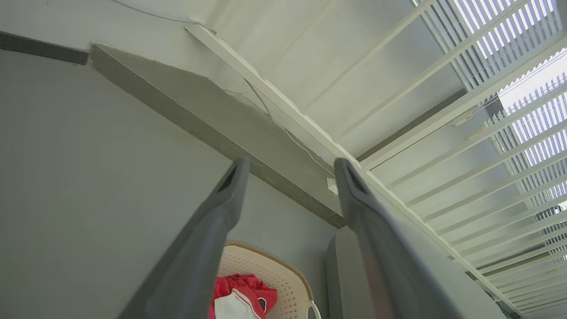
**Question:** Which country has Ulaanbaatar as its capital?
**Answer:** Mongolia

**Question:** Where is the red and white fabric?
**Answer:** In the beige basket

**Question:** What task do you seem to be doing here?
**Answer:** I seem to be reaching toward a laundry basket to handle the clothes in it.

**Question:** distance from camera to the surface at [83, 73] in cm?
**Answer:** 54.3 centimeters.

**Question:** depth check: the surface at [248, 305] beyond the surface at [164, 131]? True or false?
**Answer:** False.

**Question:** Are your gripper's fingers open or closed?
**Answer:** Open

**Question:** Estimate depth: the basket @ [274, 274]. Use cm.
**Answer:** 52.5 centimeters.

